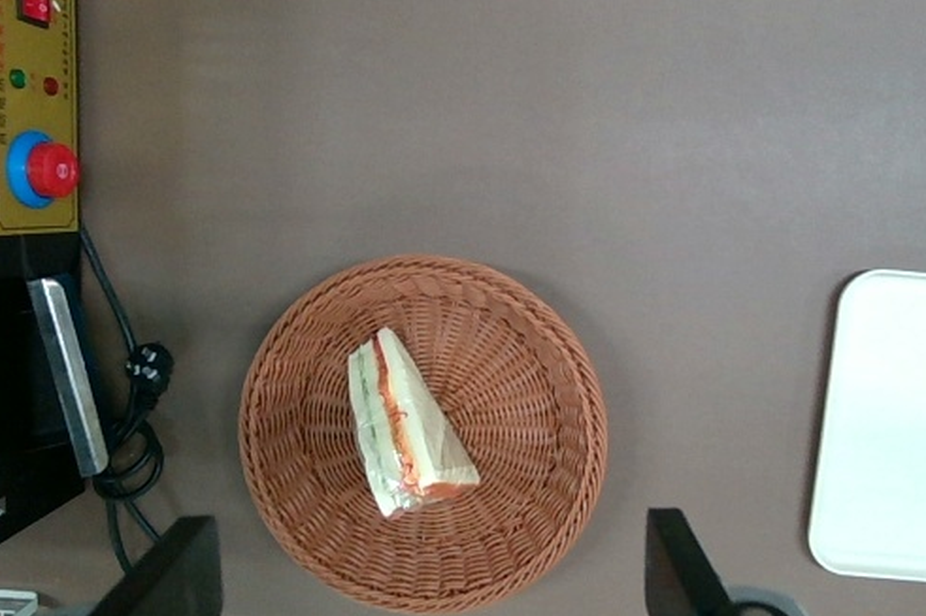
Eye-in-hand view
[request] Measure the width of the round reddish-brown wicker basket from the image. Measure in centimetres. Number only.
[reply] 28.8
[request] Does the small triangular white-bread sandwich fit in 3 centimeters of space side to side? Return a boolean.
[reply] False
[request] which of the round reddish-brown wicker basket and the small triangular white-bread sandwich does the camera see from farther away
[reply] round reddish-brown wicker basket
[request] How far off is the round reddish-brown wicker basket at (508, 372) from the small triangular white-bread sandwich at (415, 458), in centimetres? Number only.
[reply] 12.5
